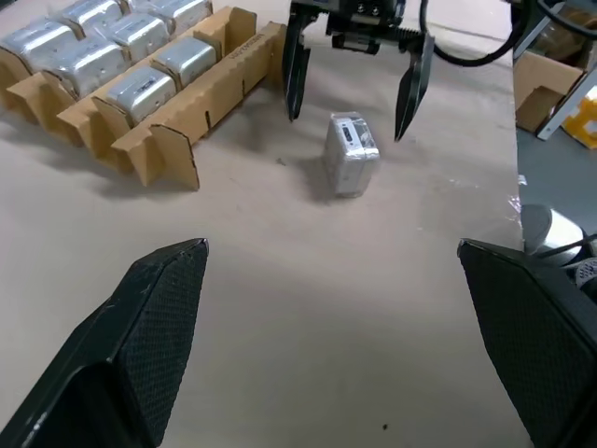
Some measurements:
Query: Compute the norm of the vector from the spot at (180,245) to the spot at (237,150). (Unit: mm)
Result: 182 millimeters
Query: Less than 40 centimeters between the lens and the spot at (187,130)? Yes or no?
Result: yes
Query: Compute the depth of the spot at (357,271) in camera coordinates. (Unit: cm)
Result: 21.8 centimeters
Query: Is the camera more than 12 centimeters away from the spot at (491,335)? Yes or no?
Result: no
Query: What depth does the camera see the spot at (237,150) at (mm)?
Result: 262 millimeters
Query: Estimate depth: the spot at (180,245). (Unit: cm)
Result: 9.1 centimeters
